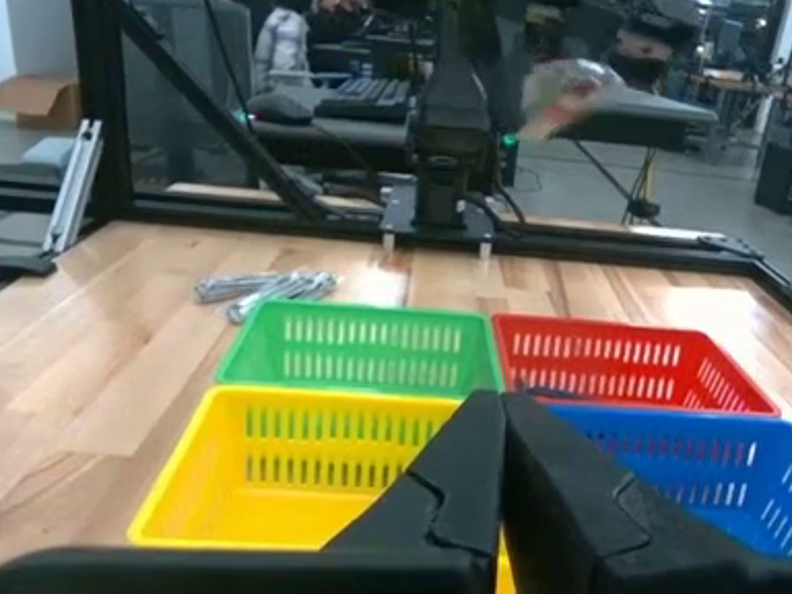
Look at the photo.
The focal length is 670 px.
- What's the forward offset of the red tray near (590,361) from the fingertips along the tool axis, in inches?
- Something like 12.6 in.
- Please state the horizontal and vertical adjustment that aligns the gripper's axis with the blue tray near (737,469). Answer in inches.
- To line the gripper up with the blue tray near (737,469) in its own frame, it should move 5.7 in to the right and 6.1 in down.
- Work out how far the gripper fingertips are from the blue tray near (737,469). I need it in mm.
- roughly 298 mm
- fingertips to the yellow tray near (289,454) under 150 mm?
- No.
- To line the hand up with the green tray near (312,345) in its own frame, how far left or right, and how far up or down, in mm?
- In the gripper frame, pointing the fingers straight at the green tray near (312,345) calls for a shift of 100 mm to the left and 128 mm down.
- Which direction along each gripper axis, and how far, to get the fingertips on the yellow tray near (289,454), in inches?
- You'd move 3.6 in to the left, 5.4 in down and 7.7 in forward.
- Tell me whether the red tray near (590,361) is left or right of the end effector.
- right
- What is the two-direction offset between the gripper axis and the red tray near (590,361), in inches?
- To center the red tray near (590,361) on the tool axis, the gripper moves 3.5 in to the right and 5.7 in down.
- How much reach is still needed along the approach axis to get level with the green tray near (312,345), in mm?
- 311 mm more.
